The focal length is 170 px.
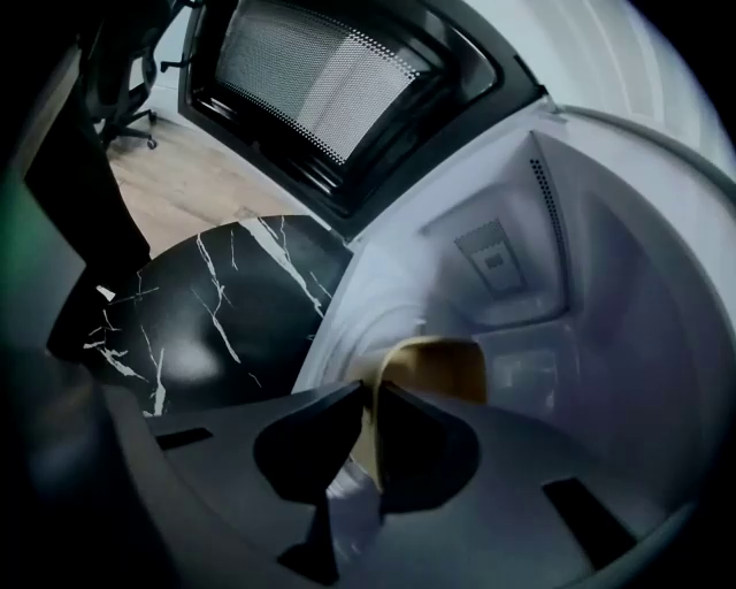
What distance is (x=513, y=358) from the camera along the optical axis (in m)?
0.219

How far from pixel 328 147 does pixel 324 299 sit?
0.165 metres

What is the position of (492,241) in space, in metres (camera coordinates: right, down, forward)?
(0.123, -0.054, 0.148)

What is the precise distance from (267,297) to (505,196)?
0.232 meters

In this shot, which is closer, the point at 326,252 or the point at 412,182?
the point at 412,182

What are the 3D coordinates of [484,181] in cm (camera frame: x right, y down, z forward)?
(8.5, -8.4, 10.0)

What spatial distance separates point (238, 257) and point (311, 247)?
0.274 feet

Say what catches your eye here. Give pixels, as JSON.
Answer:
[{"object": "tan container", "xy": [434, 368]}]

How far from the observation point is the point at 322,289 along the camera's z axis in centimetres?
19.9

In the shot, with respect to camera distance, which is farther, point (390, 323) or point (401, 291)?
point (401, 291)

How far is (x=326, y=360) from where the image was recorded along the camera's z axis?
0.441ft

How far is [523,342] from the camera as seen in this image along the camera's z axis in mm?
217

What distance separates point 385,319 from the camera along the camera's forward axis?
17.6 cm

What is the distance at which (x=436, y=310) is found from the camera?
229 mm

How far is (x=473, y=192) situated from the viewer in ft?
0.366

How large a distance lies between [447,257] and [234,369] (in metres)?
0.246

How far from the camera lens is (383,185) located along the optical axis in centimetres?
14.6

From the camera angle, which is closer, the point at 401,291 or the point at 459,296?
the point at 401,291
